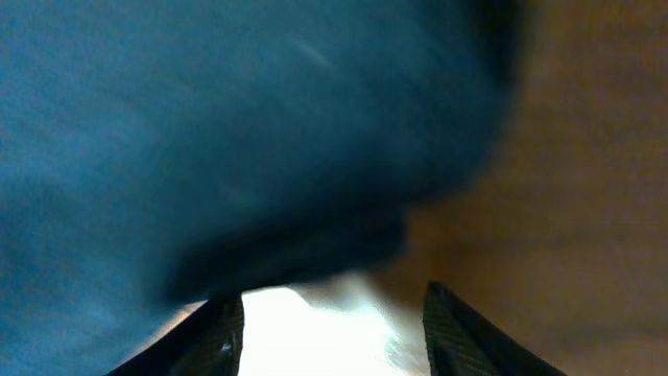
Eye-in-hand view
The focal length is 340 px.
viewer distance to the spot at <588, 71> - 3.4 inches
depth at the spot at <213, 322> - 2.9 inches
distance camera to the spot at <643, 301> - 3.5 inches
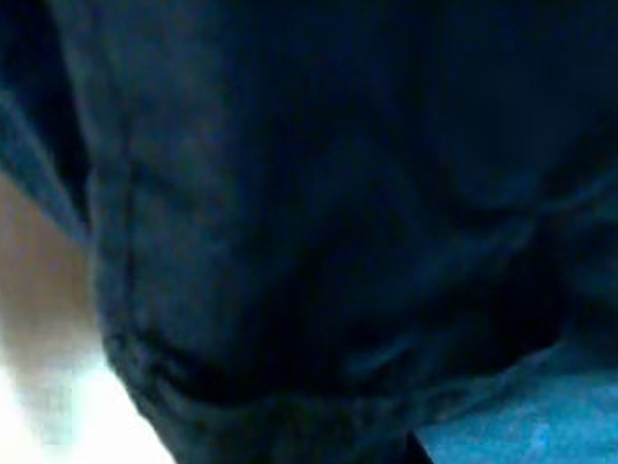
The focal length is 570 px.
viewer distance to the spot at <78, 327> - 3.2 inches
depth at the spot at <95, 435> - 3.5 inches
distance camera to the spot at <111, 333> - 3.3 inches
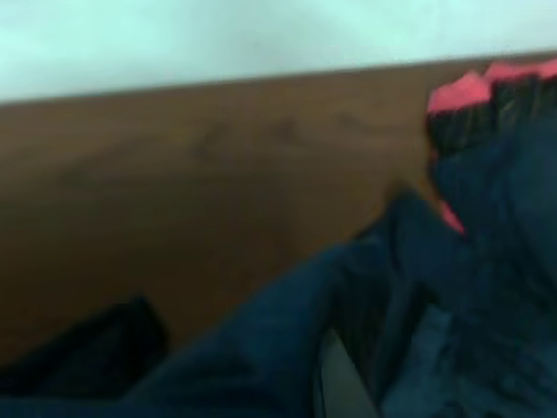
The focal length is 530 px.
viewer distance to the spot at <531, 221> - 19.1 inches
depth at the spot at <397, 133> - 23.1 inches
distance camera to the spot at <297, 152> - 22.4 inches
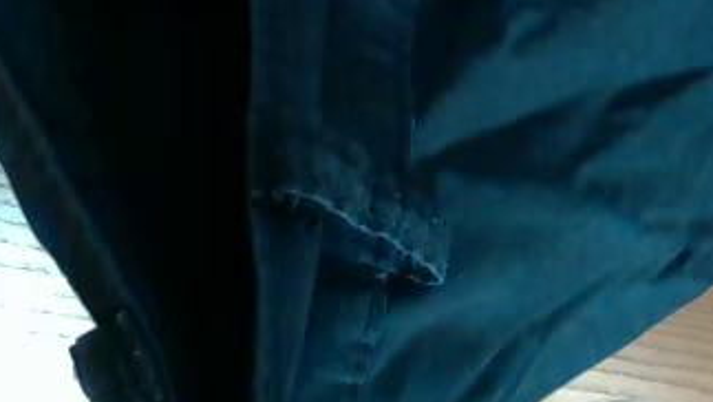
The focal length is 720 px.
viewer distance to the spot at <460, 138> - 9.8 inches
depth at the spot at <539, 246> - 11.0 inches
distance camera to the spot at <533, 80> - 10.0 inches
